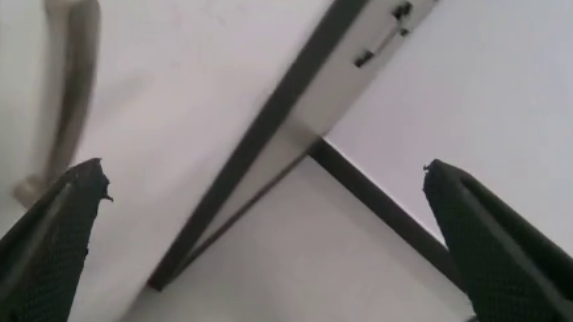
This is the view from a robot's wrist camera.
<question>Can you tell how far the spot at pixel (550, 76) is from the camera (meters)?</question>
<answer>Estimated at 1.225 m.</answer>
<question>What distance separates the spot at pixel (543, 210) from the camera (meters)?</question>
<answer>It's 1.368 m away.</answer>
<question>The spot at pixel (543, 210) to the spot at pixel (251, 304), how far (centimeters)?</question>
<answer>Somewhere around 95.3 cm.</answer>
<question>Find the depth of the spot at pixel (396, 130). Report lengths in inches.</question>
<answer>I'd estimate 56.4 in.</answer>
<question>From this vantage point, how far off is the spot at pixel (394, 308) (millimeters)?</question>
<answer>Its depth is about 1277 mm.</answer>
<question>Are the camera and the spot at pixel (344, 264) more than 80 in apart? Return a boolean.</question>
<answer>False</answer>
